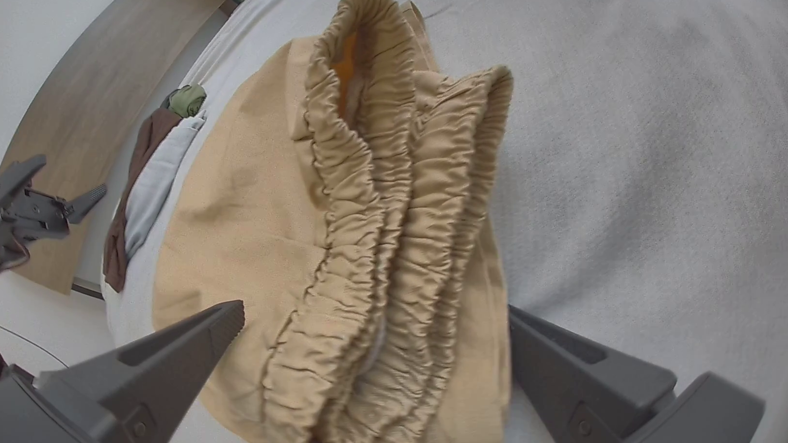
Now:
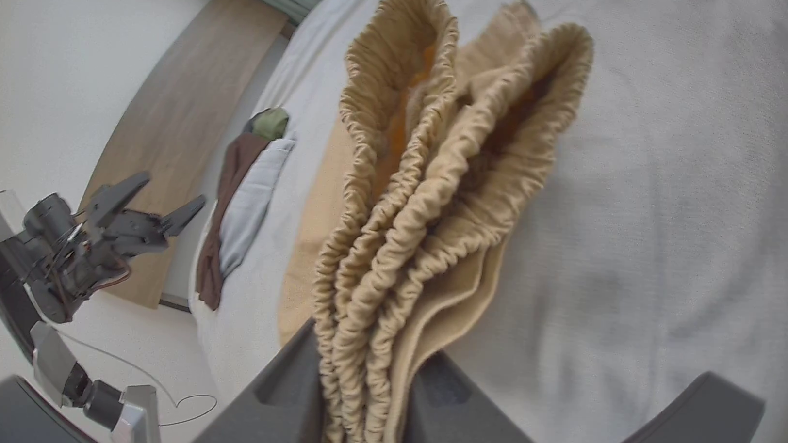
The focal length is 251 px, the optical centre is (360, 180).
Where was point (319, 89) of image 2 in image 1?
[235, 70]
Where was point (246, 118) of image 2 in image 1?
[165, 94]
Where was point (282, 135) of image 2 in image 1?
[194, 114]
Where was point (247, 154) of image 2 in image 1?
[159, 131]
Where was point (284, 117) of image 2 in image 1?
[200, 95]
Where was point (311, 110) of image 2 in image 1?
[224, 89]
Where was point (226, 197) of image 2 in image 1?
[134, 175]
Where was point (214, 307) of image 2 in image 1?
[118, 289]
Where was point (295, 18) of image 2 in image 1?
out of view
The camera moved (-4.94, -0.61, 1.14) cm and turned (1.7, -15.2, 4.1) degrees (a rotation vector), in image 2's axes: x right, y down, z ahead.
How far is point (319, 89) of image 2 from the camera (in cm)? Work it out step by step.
In image 1: (235, 70)
Lens distortion: too large to triangulate
Estimated depth ≈ 45.2 cm
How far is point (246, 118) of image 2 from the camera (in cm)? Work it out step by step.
In image 1: (165, 94)
Lens distortion: too large to triangulate
Estimated depth ≈ 102.5 cm
